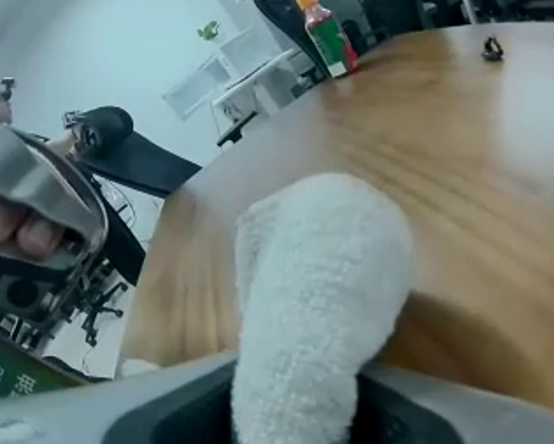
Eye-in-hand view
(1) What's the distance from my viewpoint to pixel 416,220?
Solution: about 0.5 feet
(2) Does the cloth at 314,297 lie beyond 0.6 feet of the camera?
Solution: no
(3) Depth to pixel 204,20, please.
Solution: about 6.9 feet
